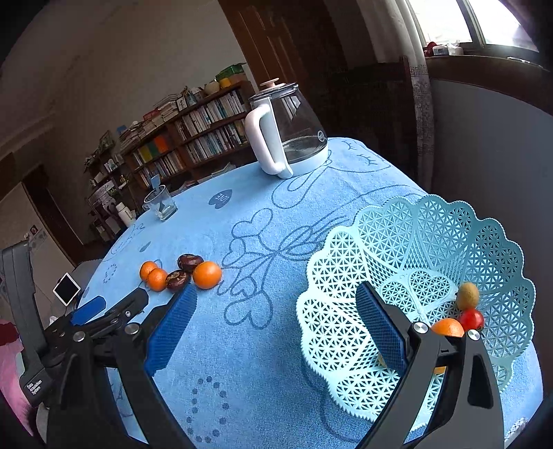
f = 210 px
The spot at pixel (159, 140) is at a depth of 1.8 m.
The nearer to the camera, of the spot at pixel (273, 51) and the spot at pixel (186, 162), is the spot at pixel (273, 51).
The estimated depth of the spot at pixel (173, 76) from the camera is 1.5 m.
The camera is separated from the spot at pixel (430, 265) by 0.2 m.
The actual distance between the spot at pixel (173, 76) and the spot at pixel (186, 162) is close to 0.9 m.
As far as I can tell, the spot at pixel (349, 302) is 0.2 m from the camera.
In camera coordinates, the spot at pixel (167, 139) has a depth of 1.8 m.
